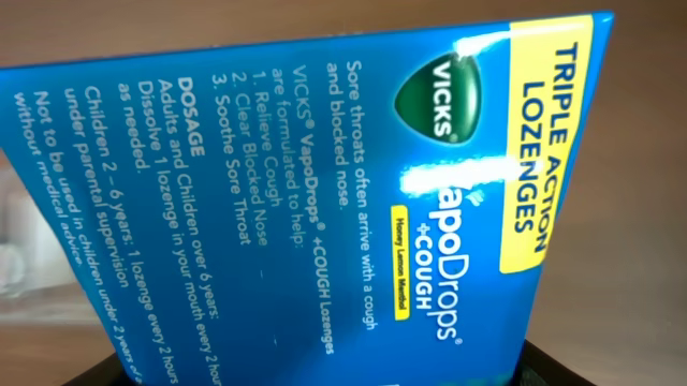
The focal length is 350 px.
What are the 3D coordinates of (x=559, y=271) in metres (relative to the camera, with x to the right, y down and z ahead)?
(0.173, 0.063, 0.273)

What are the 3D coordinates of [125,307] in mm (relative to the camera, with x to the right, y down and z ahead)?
(-38, 21, 61)

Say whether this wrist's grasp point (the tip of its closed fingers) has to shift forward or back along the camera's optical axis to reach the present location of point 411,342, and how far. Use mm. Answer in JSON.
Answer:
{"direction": "back", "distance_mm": 30}

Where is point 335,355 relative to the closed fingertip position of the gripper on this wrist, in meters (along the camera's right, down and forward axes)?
(-0.001, -0.004, -0.029)

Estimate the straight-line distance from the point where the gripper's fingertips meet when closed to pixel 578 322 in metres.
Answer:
0.261

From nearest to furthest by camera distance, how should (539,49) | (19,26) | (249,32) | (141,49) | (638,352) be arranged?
(539,49) → (638,352) → (249,32) → (141,49) → (19,26)

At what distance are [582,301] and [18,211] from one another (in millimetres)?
596

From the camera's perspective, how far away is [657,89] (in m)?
0.267

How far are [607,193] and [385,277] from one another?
289 millimetres

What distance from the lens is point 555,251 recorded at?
27.5 cm

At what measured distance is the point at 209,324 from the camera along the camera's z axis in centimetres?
6.3

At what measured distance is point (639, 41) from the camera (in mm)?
272

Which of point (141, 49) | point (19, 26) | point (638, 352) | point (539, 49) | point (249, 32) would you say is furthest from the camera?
point (19, 26)

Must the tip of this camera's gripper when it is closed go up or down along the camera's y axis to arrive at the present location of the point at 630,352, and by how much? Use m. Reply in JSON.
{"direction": "down", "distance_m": 0.085}

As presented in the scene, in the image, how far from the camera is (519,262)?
6.1cm

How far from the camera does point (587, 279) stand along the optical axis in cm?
26.8

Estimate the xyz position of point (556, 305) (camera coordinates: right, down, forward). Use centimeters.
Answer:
(17.0, 8.9, 27.1)

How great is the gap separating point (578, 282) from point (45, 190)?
32.4 cm

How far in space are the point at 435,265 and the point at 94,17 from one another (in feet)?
1.690

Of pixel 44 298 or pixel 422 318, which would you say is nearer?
pixel 422 318

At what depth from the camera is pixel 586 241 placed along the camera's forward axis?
270mm

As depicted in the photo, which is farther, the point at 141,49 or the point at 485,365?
the point at 141,49

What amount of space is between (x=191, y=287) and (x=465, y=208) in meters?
0.049

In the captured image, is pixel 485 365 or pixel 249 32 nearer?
pixel 485 365

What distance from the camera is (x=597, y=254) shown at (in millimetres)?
268

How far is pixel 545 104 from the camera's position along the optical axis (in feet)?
0.172

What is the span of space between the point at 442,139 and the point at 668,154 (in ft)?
1.026
